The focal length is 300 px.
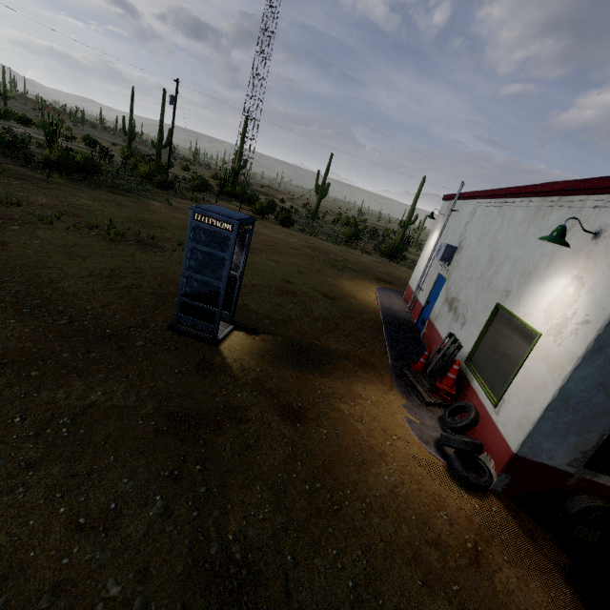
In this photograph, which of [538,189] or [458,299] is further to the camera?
[458,299]

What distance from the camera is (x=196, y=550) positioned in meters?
3.11

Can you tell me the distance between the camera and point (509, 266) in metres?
6.68

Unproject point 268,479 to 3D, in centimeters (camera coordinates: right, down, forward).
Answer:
(-49, 231, 404)

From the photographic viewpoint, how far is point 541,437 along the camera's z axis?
4648 mm

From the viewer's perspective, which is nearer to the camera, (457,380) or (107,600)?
(107,600)

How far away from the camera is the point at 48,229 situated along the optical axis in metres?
10.1

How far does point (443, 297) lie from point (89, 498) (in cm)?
977

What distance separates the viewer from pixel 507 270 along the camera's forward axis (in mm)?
6703

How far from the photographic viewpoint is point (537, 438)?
15.3 feet

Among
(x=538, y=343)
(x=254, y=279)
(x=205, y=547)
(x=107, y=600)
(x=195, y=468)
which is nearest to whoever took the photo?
(x=107, y=600)

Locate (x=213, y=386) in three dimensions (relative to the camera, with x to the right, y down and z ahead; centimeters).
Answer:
(-161, 145, 541)

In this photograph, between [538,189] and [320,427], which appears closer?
[320,427]

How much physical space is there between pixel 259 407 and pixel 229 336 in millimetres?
2324

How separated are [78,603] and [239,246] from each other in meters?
5.64

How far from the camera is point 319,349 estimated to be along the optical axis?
7.81 metres

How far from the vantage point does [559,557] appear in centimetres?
423

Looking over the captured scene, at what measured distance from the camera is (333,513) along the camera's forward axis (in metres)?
3.88

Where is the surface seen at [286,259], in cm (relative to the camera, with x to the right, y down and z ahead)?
(-96, -234, 1573)

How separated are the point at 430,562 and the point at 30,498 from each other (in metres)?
4.44

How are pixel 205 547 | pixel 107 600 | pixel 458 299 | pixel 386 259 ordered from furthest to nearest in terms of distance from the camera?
pixel 386 259, pixel 458 299, pixel 205 547, pixel 107 600

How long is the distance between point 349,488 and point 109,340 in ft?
16.1

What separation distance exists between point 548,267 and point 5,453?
826 centimetres
